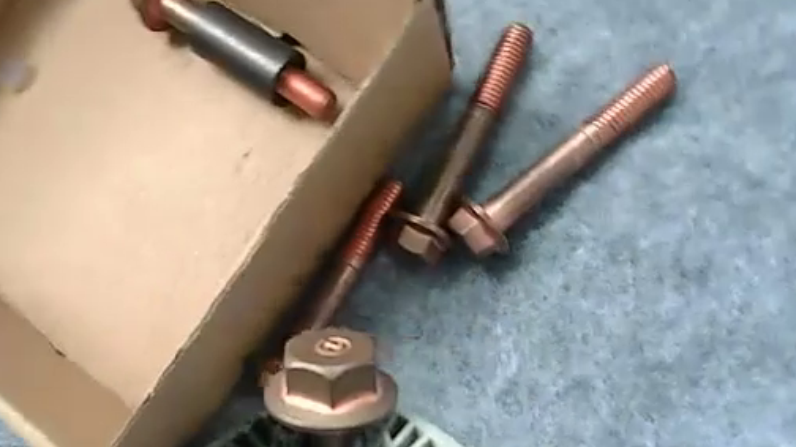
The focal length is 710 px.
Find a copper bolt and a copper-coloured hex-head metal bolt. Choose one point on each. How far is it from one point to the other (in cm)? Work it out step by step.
Copper bolt: pixel (360, 244), depth ≈ 21.0 cm
Copper-coloured hex-head metal bolt: pixel (480, 223), depth ≈ 19.6 cm
Difference across the image ≈ 3.3 cm
Depth difference = 21.0 - 19.6 = 1.4 cm
Straight-line distance = √(difference across the image² + depth difference²) = √(3.3² + 1.4²) = 3.6 cm
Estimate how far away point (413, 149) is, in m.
0.217
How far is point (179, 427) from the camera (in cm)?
19.8
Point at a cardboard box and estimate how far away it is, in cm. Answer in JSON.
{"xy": [87, 217], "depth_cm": 23.7}
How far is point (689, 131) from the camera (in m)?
0.199
